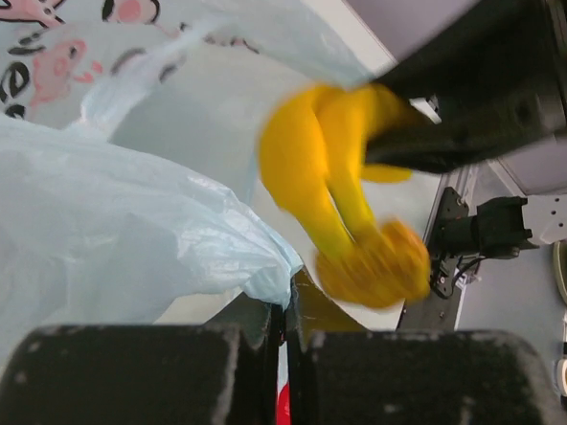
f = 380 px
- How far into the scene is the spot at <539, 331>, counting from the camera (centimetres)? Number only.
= 75.9
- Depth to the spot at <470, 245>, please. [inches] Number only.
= 22.9
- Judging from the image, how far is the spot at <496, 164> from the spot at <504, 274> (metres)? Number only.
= 0.245
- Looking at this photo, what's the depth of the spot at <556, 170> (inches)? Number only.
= 31.0
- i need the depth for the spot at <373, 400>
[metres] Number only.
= 0.030
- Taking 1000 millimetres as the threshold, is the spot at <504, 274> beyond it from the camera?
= No.
